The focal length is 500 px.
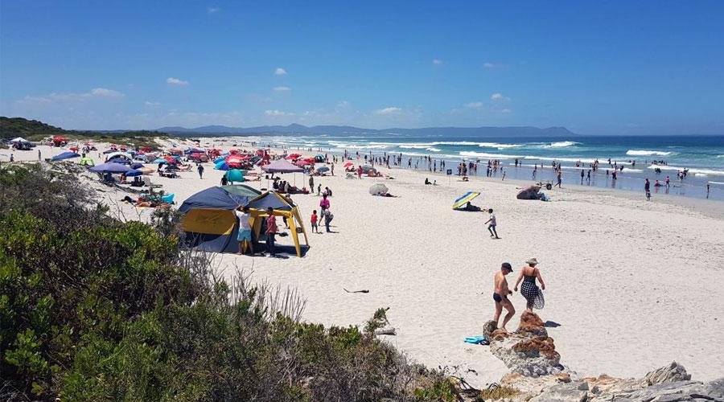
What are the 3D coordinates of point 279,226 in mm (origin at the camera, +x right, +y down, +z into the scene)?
(-2585, 794, 15711)

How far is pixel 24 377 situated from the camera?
12.1 ft

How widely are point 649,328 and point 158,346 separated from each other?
8.49 metres

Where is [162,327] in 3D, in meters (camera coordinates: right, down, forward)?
(-1.58, 1.00, 3.96)

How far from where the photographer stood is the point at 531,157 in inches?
2756

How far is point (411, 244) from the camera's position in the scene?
15.0m

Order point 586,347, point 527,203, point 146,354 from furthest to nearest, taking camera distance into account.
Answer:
point 527,203 > point 586,347 > point 146,354

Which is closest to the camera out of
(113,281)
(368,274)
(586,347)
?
(113,281)

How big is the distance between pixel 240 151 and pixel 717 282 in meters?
50.1

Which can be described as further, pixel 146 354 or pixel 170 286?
pixel 170 286

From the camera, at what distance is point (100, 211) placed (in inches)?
313

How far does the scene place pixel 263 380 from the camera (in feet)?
11.9

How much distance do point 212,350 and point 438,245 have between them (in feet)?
38.3

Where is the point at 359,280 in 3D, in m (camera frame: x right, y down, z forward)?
(-0.06, 1.73, 10.94)

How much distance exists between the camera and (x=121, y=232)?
5.50 m

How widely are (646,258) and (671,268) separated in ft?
3.45

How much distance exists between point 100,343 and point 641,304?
10078 millimetres

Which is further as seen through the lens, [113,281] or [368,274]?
[368,274]

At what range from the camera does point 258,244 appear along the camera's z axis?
12.7 meters

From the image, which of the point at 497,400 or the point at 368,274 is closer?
the point at 497,400

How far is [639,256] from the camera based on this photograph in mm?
14422

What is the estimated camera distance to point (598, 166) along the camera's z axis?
169 feet

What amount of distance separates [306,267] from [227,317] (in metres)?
7.54
